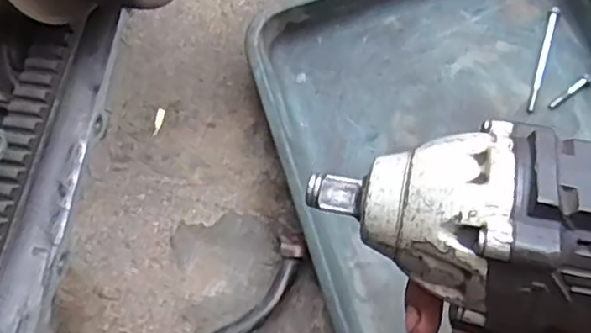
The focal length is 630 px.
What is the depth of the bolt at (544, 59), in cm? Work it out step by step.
Endpoints: (556, 7), (528, 113)
True size ≈ 8.9 cm
Size in pixels = √((556 − 528)² + (113 − 7)²) = 110 px
Depth = focal length × true size / size in pixels = 630 × 8.9 / 110 = 51.0 cm
